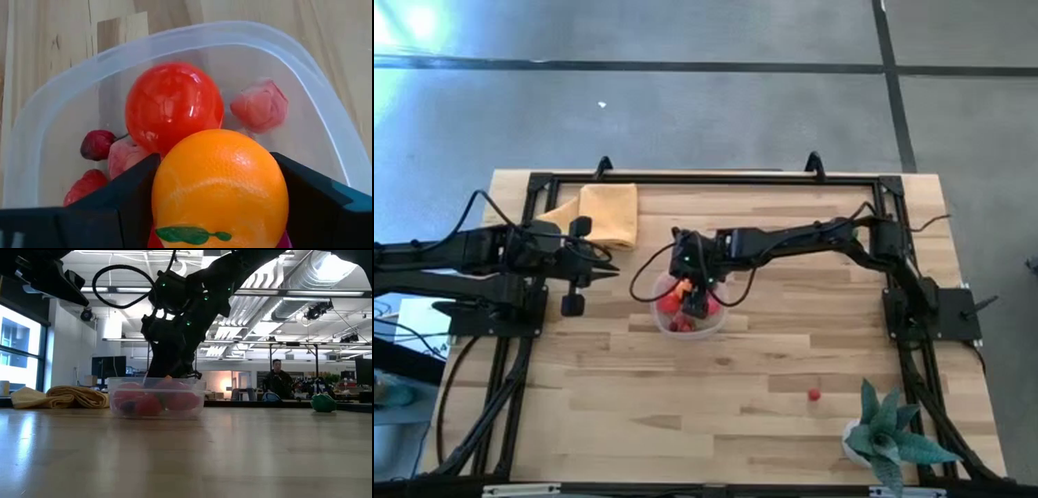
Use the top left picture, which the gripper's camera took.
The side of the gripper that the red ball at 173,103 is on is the left.
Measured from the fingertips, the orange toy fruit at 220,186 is 42mm away.
